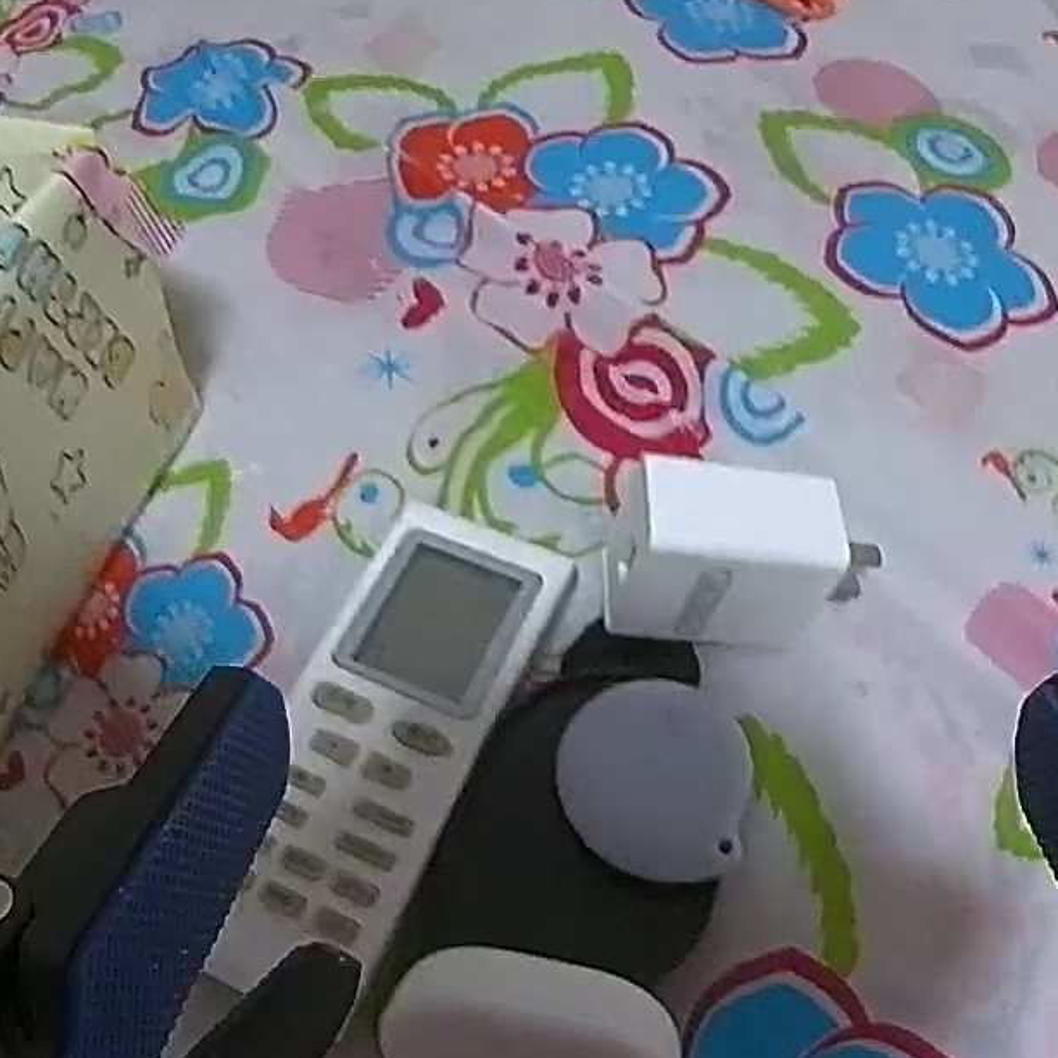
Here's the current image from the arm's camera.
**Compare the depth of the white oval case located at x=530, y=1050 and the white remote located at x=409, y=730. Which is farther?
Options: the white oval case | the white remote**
the white remote

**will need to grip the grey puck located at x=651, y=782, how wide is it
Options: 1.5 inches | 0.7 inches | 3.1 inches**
1.5 inches

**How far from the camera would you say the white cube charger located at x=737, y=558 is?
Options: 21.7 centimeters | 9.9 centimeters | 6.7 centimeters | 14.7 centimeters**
21.7 centimeters

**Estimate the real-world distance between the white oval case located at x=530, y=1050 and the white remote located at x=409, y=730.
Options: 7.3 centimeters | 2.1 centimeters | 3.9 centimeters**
7.3 centimeters

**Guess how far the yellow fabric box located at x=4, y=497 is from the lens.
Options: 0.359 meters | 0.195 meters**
0.195 meters

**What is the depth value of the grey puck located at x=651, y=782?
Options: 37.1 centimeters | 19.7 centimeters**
19.7 centimeters

